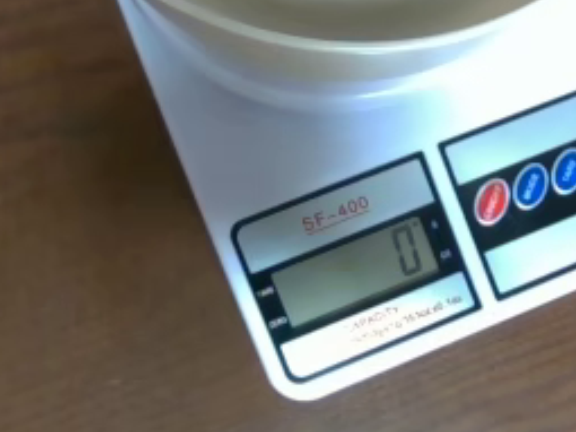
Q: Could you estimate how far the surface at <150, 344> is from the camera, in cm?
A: About 25 cm.
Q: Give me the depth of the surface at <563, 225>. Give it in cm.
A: About 24 cm.
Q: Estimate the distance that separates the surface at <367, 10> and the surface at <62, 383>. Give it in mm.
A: About 156 mm.
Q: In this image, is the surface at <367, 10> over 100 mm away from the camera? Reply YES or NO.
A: YES.
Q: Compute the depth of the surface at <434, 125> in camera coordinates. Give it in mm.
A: About 241 mm.
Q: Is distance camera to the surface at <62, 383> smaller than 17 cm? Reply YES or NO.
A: NO.
